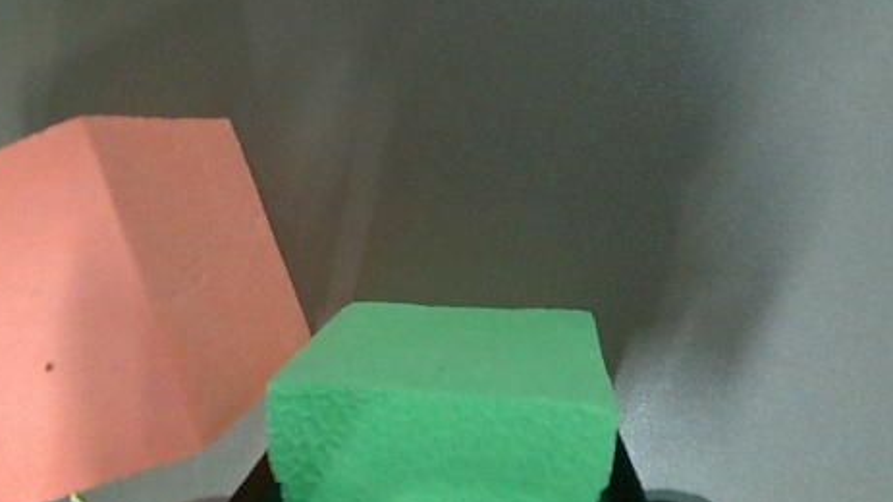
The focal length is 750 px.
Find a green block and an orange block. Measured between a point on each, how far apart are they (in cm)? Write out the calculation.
Green block: at (442, 439), depth ≈ 12.5 cm
Orange block: at (91, 309), depth ≈ 12.4 cm
Difference in the image plane ≈ 6.3 cm
Depth difference = 12.5 − 12.4 = 0.1 cm
Straight-line distance = √(difference in the image plane² + depth difference²) = √(6.3² + 0.1²) = 6.3 cm
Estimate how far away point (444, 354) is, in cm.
14.4
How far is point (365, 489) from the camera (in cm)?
12.7
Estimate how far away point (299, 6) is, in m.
0.179
